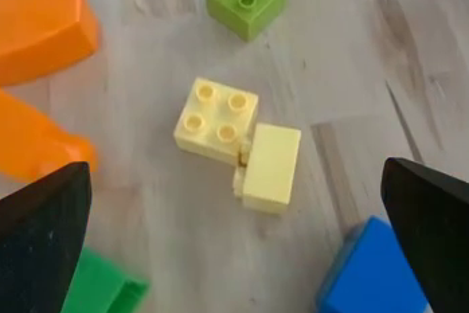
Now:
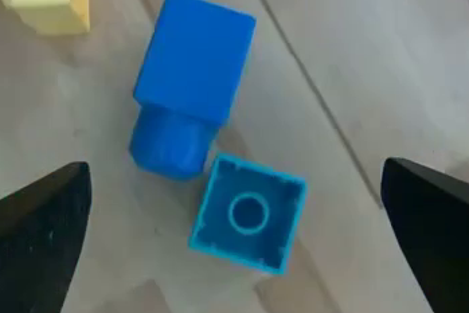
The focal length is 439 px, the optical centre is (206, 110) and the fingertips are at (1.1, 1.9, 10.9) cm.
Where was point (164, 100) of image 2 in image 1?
[350, 311]
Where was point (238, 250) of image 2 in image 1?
out of view
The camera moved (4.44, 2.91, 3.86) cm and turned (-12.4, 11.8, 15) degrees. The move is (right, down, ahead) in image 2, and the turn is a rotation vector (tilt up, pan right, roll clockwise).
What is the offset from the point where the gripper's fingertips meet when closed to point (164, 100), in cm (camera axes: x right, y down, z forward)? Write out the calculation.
Same point in image 1: (350, 311)
Lens distortion: small
Without the rotation = (350, 311) rotated by (12.4, -11.8, -15) degrees = (280, 171)
Disparity in x = 280 - 164 = 116 px
Pixels from centre = 280 - 206 = 74 px
Depth = (focal length * move right - pixels from centre * move ahead) / disparity = (439 * 4.44 - 74 * 3.86) / 116 = (1949.16 - 285.64) / 116 = 1663.52 / 116 = 14.3 cm
Right of the camera = (x - centre x) * depth / focal length = (164 - 206) * 14.3 / 439 = -1.4 cm
Down from the camera = (y - centre y) * depth / focal length = (100 - 110) * 14.3 / 439 = -0.3 cm
Offset = (right, down, depth) - fingertips = (-1.4, -0.3, 14.3) - (1.1, 1.9, 10.9) = (-2.5, -2.2, 3.4) cm
Between the fingers? no
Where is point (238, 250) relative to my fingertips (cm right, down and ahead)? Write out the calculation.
Same point in image 1: out of view, so can't triangulate
Depth by eye: about 14.4 cm
Right of the camera = (x - centre x) * depth / focal length = (238 - 206) * 14.4 / 439 = 1.0 cm
Down from the camera = (y - centre y) * depth / focal length = (250 - 110) * 14.4 / 439 = 4.6 cm
Offset = (right, down, depth) - fingertips = (1.0, 4.6, 14.4) - (1.1, 1.9, 10.9) = (-0.1, 2.7, 3.5) cm
Between the fingers? no
